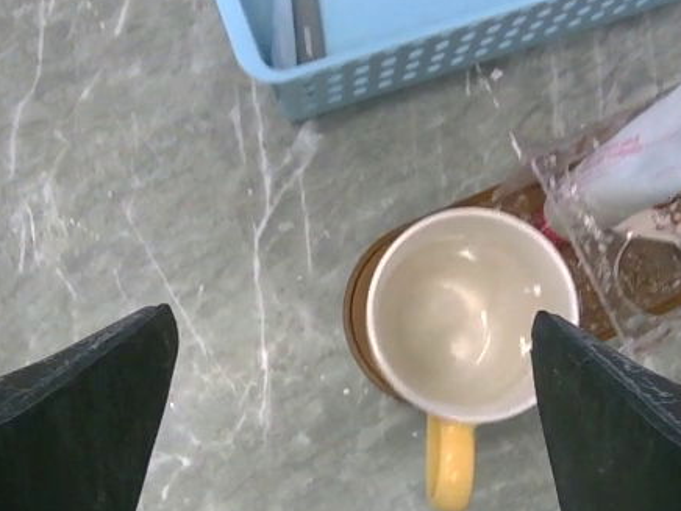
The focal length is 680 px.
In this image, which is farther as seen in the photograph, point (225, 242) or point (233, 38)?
point (225, 242)

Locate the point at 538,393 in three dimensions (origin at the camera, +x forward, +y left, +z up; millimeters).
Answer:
(141, -42, -29)

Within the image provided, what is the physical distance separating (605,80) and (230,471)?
318mm

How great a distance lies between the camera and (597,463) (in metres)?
0.10

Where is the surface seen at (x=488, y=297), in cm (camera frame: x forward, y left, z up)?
(32.6, -7.3, -2.0)

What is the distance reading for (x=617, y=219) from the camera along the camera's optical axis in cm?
26.9

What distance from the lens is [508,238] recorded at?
0.881 ft

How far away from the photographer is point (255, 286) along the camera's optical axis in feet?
1.26

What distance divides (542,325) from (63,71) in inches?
14.15

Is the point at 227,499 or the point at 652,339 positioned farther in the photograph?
the point at 227,499

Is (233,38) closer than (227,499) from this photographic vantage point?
Yes

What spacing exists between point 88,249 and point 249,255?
91 mm

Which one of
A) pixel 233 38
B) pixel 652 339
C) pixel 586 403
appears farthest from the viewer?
pixel 233 38

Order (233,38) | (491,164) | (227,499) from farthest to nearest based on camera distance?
(491,164)
(227,499)
(233,38)

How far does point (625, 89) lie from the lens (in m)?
0.40

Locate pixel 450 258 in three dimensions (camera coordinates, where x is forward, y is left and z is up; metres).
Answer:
(0.297, -0.049, -0.001)

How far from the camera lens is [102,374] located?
0.369 ft

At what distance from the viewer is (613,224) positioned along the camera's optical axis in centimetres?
27.5

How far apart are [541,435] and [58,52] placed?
358mm

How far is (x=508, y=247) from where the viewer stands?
0.903 ft

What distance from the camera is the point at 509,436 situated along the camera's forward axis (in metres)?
0.37
